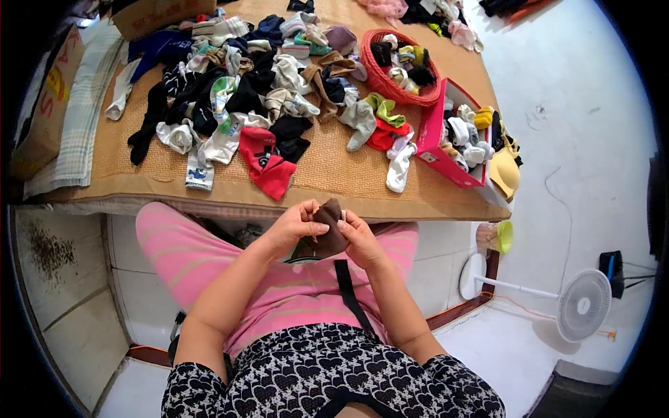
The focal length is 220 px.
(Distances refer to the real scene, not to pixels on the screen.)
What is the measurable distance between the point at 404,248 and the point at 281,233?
385mm

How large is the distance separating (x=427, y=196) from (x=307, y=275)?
1.360 feet

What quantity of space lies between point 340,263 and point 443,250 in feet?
3.415

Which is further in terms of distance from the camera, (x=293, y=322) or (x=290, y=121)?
(x=290, y=121)

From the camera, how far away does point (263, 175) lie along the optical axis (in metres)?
0.423

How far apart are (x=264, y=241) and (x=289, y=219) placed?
2.23 inches

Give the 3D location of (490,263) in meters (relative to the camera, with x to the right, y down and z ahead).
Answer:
(1.258, 0.466, 1.362)

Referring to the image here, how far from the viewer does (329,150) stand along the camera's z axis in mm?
506

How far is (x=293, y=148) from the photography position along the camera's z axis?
44.8 centimetres

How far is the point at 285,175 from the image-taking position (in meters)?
0.432

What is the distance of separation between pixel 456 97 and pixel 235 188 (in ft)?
2.483

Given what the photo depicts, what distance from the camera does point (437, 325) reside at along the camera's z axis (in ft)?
3.757

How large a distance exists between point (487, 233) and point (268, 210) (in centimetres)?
151.8

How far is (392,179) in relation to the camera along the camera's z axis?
553 mm

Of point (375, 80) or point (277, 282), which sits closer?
point (277, 282)

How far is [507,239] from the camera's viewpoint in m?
1.192

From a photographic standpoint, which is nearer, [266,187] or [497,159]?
[266,187]

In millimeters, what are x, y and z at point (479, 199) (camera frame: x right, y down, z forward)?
(571, -29, 713)

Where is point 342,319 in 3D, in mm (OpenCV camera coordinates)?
(12, 207, 354)

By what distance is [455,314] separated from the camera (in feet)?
4.089

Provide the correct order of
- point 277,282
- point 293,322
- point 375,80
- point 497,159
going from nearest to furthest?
point 293,322 → point 277,282 → point 375,80 → point 497,159

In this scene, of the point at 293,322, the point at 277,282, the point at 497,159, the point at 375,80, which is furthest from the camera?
the point at 497,159

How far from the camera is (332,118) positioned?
0.511 meters
